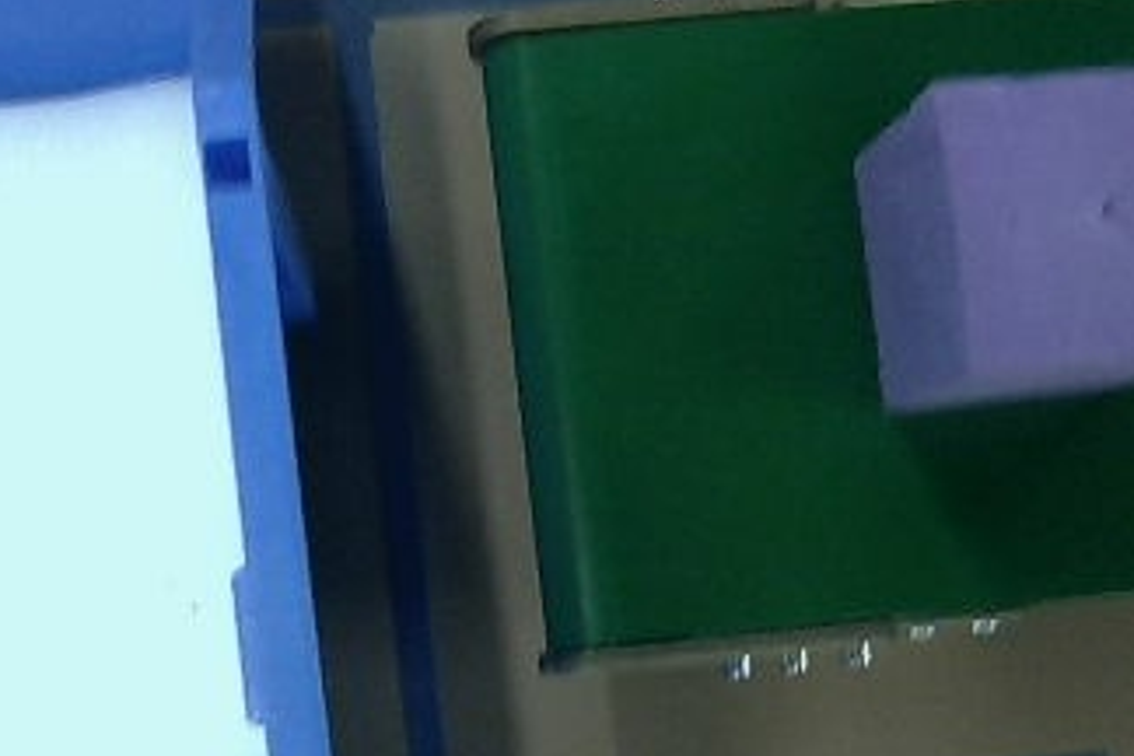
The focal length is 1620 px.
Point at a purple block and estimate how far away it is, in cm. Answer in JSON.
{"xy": [1041, 211], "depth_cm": 34.1}
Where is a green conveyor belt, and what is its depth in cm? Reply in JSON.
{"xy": [733, 491], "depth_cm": 37.6}
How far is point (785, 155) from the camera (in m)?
0.380
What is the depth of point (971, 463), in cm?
37.7
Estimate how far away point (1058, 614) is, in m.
0.447
